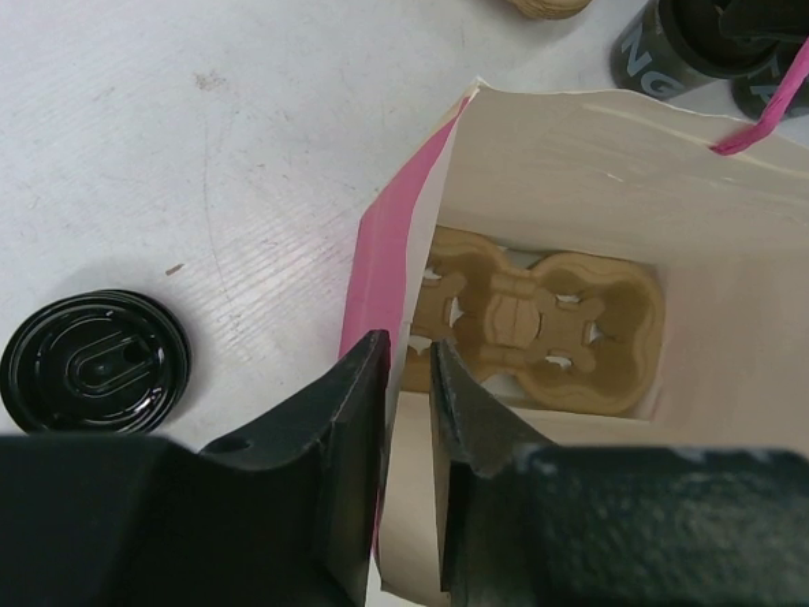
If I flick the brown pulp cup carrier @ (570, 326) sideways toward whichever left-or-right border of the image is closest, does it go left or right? right
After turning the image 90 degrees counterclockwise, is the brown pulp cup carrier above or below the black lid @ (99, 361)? above
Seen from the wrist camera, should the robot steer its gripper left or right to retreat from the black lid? right
